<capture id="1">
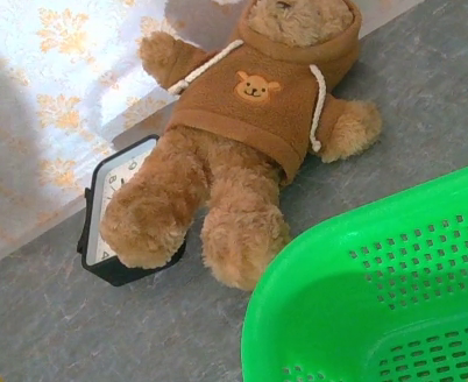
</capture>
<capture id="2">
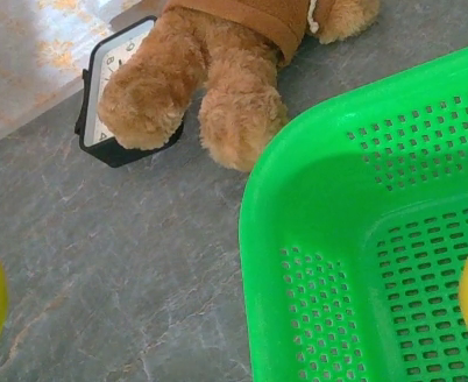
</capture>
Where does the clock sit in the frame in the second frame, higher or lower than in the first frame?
higher

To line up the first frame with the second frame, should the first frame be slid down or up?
up

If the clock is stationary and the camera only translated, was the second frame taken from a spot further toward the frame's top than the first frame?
no

